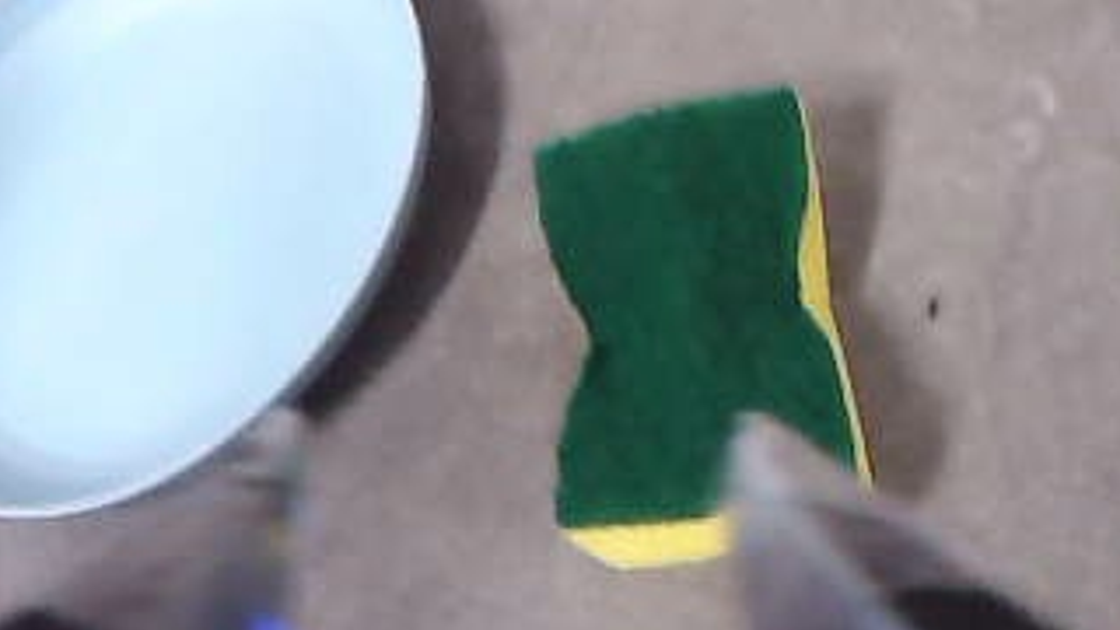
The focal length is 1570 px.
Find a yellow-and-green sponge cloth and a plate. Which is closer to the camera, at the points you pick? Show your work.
Yellow-and-green sponge cloth: pixel (684, 225), depth ~ 36.1 cm
Plate: pixel (131, 208), depth ~ 48.1 cm
Compare the depths: 36.1 < 48.1
Closer: yellow-and-green sponge cloth
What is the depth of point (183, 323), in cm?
45.1
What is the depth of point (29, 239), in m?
0.490
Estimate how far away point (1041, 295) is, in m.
0.352
